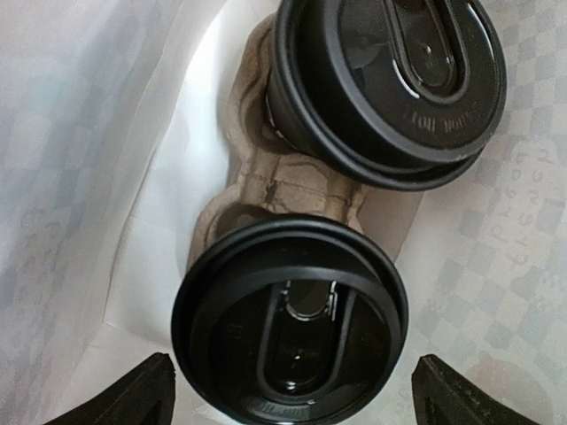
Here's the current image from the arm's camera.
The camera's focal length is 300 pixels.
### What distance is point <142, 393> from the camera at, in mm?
Approximately 71 mm.

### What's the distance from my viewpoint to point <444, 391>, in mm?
Approximately 71 mm.

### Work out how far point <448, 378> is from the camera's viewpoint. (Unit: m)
Approximately 0.072 m.

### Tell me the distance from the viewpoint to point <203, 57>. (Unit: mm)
Approximately 178 mm.

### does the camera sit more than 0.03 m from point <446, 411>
Yes.

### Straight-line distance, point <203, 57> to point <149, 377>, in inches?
Approximately 7.5 in.

